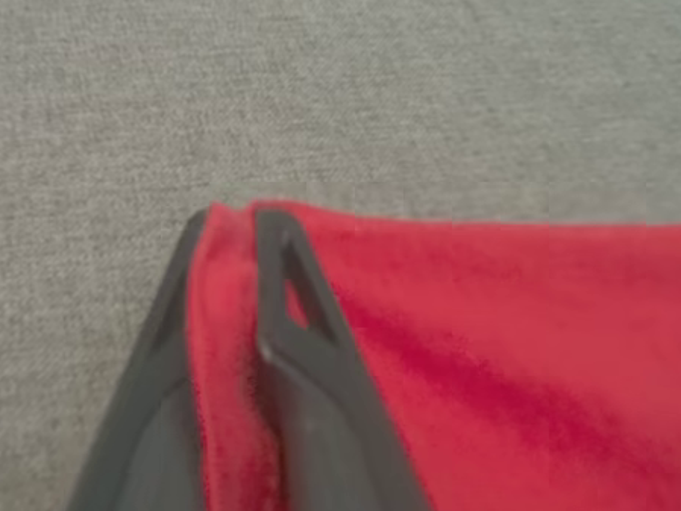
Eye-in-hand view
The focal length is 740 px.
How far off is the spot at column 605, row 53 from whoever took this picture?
18.0cm.

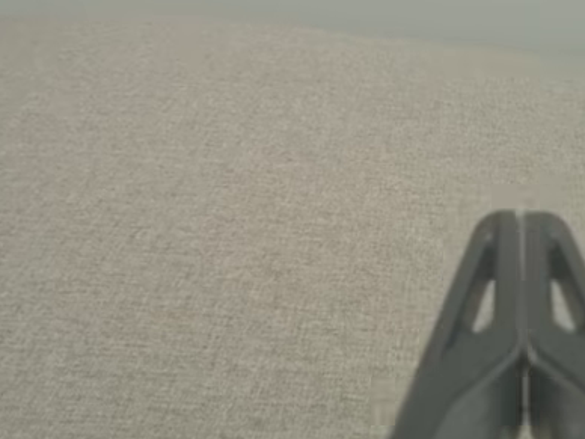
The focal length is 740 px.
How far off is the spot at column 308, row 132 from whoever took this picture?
37.6cm.

